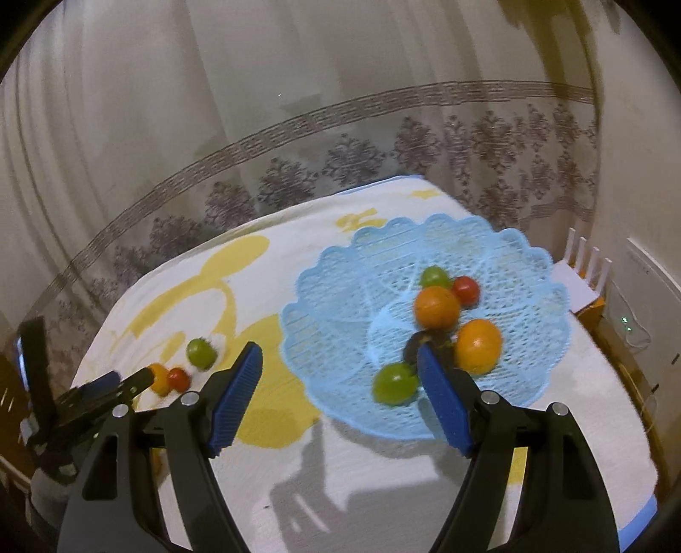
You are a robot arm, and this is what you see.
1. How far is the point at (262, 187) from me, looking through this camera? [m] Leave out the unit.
0.548
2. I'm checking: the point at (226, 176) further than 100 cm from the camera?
no
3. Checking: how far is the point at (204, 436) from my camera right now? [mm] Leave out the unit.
60
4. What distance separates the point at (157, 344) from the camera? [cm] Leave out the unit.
32.5
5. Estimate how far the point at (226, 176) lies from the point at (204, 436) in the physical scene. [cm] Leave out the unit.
58.2
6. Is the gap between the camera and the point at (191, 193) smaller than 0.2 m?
no
